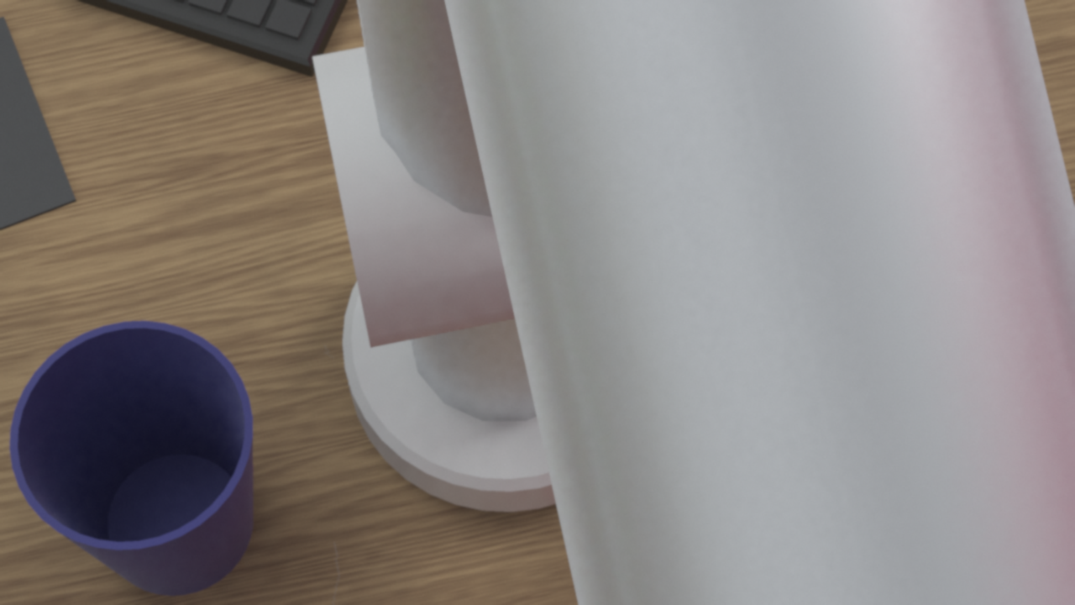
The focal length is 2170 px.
How far away does the cup seen at (140,454) sit from the point where this was shot?
A: 90.7 cm
B: 152.7 cm
C: 257.2 cm
-> A
If you stretched a string from pixel (41,119) straight to the cup seen at (140,454), how long would it be?
A: 29.8 cm
B: 17.4 cm
-> B
Give me the depth of pixel (437,157).
A: 309.2 cm
B: 146.3 cm
C: 69.3 cm
-> C
Which is nearer to us in this shot, pixel (43,334) or pixel (533,323)?
A: pixel (533,323)
B: pixel (43,334)
-> A
